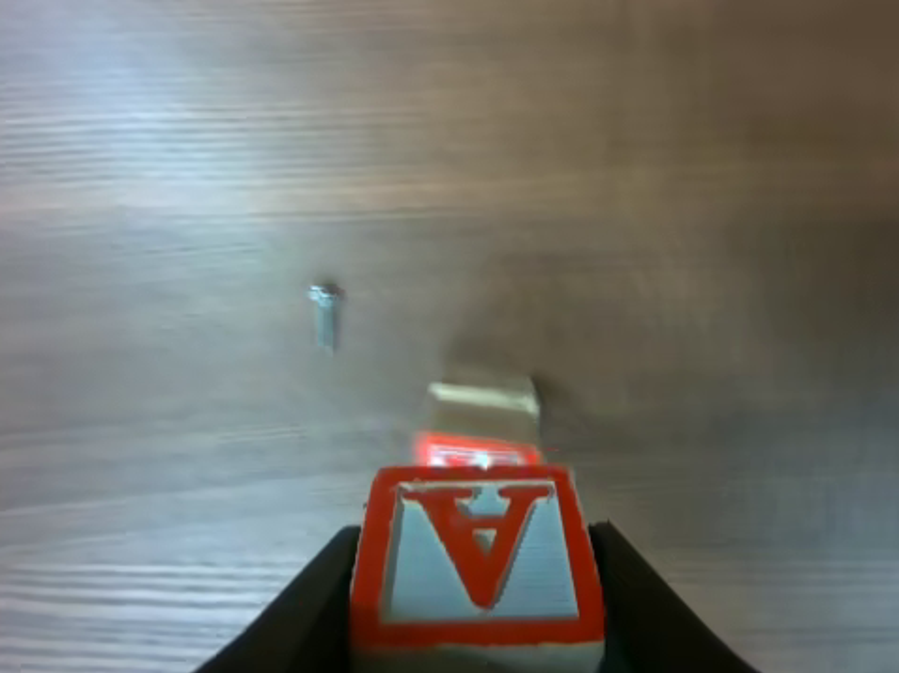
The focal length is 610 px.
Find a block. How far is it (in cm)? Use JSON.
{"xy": [476, 600], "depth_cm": 7.4}
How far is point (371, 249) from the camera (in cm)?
20.2
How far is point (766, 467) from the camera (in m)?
0.217
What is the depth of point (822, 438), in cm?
21.5
